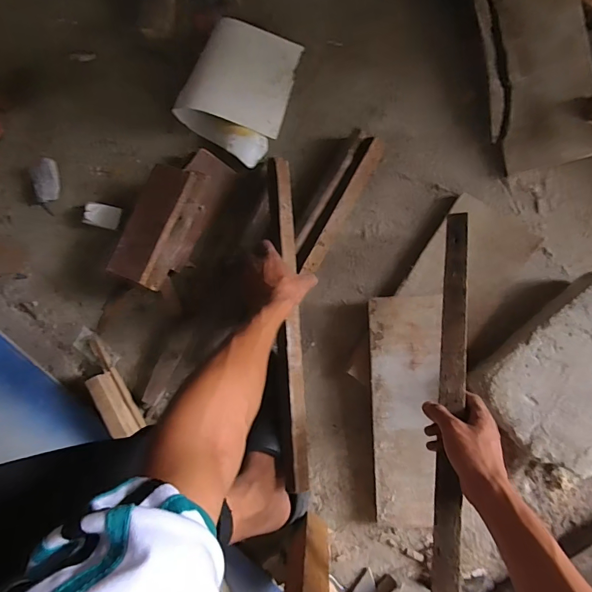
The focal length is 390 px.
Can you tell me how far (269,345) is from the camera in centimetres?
43.7

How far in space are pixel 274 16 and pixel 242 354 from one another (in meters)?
0.65

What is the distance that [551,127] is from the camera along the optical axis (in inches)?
23.95

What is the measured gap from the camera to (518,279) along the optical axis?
0.62 meters

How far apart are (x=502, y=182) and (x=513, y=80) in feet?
0.51

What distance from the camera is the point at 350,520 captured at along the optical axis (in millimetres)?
629

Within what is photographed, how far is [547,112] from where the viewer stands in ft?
1.98

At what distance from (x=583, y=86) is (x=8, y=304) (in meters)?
1.03

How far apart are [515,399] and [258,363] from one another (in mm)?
388

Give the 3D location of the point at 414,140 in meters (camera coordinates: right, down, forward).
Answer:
(0.203, -0.266, 0.666)

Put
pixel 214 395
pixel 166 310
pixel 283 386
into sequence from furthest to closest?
pixel 166 310, pixel 283 386, pixel 214 395

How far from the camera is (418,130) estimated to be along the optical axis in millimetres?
665

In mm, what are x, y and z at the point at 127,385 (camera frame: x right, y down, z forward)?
(-293, 155, 678)

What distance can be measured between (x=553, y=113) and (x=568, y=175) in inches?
3.99

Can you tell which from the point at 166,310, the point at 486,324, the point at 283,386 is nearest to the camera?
the point at 283,386

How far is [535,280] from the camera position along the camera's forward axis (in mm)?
619

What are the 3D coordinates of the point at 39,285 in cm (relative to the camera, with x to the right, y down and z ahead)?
(-48.1, -2.0, 72.8)

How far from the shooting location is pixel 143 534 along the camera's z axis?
19.0 centimetres

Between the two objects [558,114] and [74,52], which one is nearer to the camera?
[558,114]

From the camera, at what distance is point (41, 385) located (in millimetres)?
678

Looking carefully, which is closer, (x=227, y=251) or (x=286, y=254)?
(x=286, y=254)

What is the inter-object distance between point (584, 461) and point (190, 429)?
1.825 feet

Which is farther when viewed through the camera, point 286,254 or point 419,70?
point 419,70
